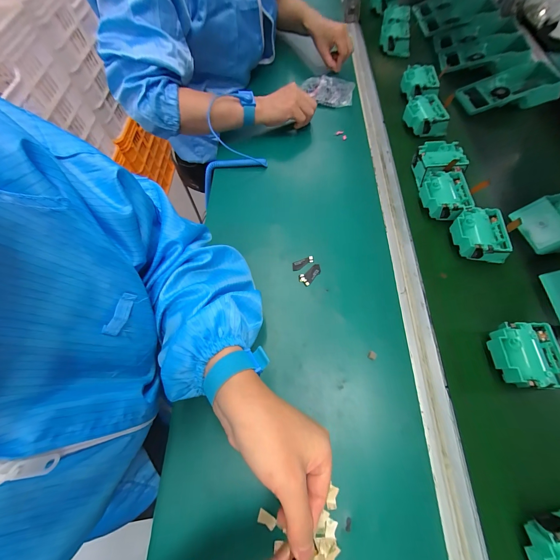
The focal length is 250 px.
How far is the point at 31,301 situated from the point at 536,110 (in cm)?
93.3

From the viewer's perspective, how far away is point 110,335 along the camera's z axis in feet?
0.711

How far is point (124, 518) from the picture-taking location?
34.9 centimetres

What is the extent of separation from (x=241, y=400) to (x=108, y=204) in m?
0.192

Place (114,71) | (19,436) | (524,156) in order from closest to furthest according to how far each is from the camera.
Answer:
(19,436) → (114,71) → (524,156)

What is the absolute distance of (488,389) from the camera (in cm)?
31.9

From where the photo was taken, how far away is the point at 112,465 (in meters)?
0.209

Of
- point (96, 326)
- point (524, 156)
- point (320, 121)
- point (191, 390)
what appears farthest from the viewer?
point (524, 156)

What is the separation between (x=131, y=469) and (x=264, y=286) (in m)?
0.287

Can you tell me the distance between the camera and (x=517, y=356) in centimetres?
29.8

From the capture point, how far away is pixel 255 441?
19.0 cm

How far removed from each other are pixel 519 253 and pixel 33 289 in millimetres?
626

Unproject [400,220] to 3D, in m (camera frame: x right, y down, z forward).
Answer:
(0.206, -0.101, 0.425)

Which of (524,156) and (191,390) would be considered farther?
(524,156)

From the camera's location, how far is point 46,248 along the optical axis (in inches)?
6.63

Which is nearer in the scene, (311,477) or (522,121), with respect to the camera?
(311,477)

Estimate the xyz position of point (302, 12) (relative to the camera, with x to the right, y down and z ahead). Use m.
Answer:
(0.054, -0.648, 0.603)

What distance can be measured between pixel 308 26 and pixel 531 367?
0.844 metres

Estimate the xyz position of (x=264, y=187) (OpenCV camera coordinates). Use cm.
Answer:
(-3.2, -18.8, 50.7)

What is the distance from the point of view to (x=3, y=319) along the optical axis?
15.4 centimetres

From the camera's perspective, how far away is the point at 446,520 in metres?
0.261

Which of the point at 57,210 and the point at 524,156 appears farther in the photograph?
the point at 524,156

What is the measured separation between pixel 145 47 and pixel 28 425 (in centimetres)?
47.9
